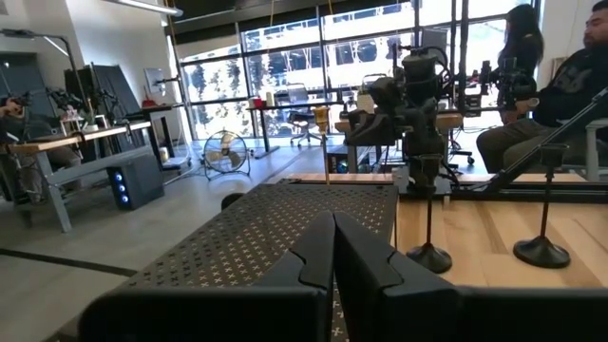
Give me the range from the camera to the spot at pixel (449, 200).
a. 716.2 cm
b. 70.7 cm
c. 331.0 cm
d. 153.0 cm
b.

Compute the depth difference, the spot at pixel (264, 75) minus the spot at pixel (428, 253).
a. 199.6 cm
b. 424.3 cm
b.

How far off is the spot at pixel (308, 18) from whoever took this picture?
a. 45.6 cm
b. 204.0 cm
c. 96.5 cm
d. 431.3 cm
d.

